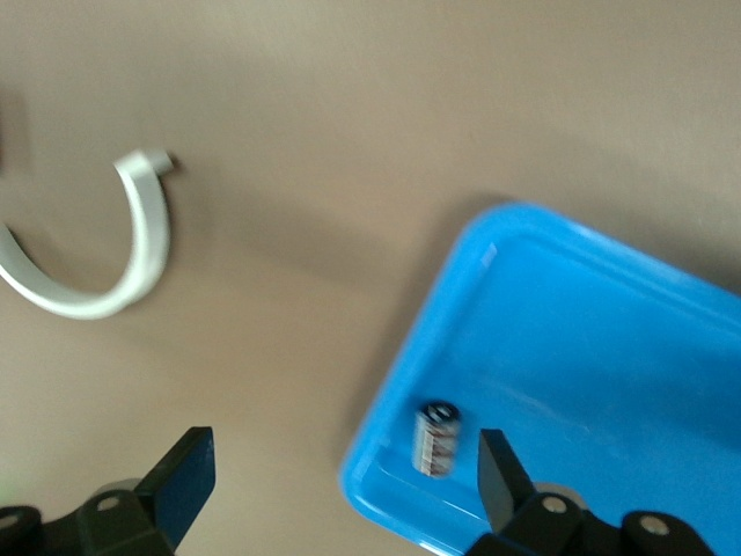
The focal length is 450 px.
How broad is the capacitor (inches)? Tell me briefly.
roughly 1.1 inches
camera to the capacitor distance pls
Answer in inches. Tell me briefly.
12.0 inches from the camera.
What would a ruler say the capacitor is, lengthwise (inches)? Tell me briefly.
2.0 inches end to end.
